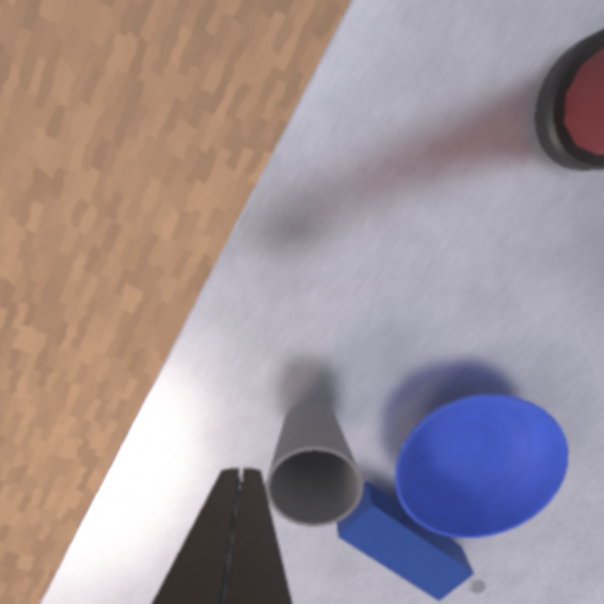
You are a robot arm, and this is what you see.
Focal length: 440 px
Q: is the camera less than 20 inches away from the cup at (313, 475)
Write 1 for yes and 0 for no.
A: 1
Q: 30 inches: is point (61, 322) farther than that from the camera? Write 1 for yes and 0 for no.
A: 1
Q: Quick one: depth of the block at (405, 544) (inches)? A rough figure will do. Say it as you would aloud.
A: Sixteen inches.
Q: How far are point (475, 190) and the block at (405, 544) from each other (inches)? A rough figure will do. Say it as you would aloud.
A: Thirteen inches.
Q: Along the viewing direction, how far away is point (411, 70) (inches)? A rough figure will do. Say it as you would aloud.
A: Fourteen inches.
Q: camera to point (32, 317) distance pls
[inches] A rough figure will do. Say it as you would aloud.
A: Fifty-three inches.
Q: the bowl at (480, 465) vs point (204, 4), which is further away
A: Point (204, 4).
